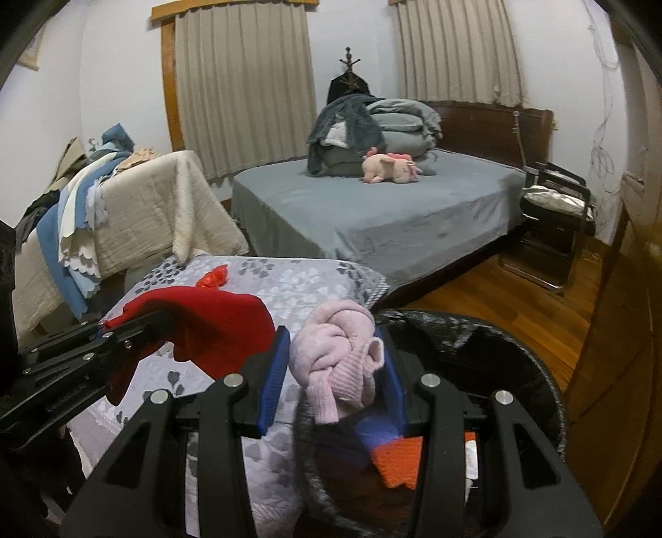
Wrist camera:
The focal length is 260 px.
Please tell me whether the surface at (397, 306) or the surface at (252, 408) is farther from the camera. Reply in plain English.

My answer is the surface at (397, 306).

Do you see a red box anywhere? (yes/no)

no

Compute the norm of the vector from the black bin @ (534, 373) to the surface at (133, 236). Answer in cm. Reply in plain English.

My estimate is 95.5 cm.

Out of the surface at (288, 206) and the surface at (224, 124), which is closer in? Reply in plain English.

That's the surface at (288, 206).

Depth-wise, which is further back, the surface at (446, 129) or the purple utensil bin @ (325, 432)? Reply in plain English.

No purple utensil bin in view, so I can't say.

